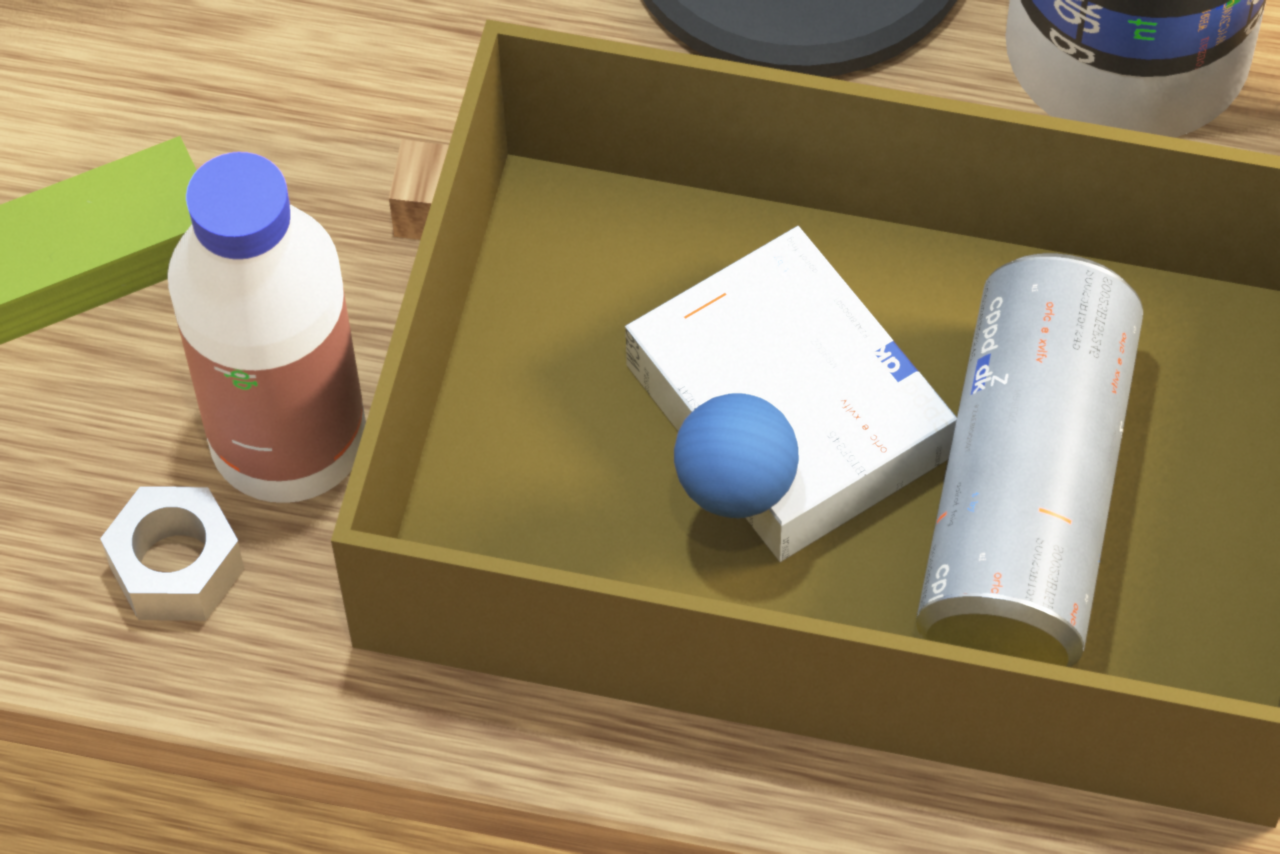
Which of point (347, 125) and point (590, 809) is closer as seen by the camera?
point (590, 809)

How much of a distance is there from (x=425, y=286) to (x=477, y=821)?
0.172m

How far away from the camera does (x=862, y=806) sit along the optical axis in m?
1.094

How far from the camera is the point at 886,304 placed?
1.181 m

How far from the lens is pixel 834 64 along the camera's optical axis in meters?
1.220

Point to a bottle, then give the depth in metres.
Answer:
[266, 334], 1.060 metres

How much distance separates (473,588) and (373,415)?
0.064 metres

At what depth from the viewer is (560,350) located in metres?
1.174

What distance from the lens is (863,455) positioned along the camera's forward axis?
1.122 meters

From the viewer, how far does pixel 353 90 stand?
123.2 cm

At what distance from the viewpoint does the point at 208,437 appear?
1140 millimetres

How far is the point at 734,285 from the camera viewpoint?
1154 mm

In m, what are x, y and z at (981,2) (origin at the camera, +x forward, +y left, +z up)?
(1.246, -0.123, 0.153)

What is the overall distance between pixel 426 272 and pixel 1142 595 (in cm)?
25.4

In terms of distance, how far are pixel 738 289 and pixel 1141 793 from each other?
0.701ft

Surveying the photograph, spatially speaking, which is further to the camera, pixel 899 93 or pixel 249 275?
pixel 899 93

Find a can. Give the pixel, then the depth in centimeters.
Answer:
(1033, 461), 108.9 centimeters

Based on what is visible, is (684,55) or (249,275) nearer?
(249,275)

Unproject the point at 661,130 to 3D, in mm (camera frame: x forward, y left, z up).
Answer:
(1180, -7, 101)
